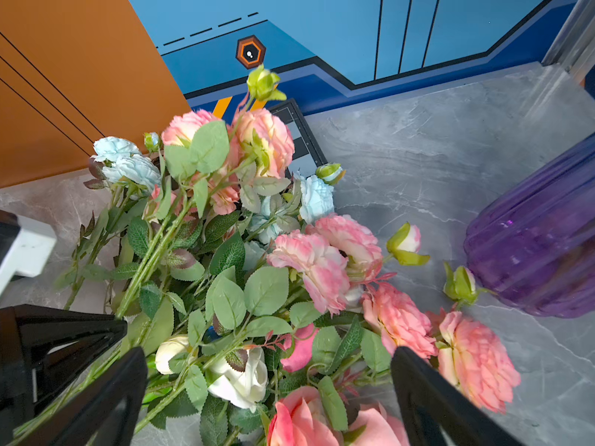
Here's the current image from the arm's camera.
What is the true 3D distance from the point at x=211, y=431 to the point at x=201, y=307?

Approx. 11.4 cm

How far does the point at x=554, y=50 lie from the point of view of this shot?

Approx. 42.3 cm

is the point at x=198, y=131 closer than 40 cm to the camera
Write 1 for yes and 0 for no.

1

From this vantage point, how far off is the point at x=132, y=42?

Approx. 33.7 cm

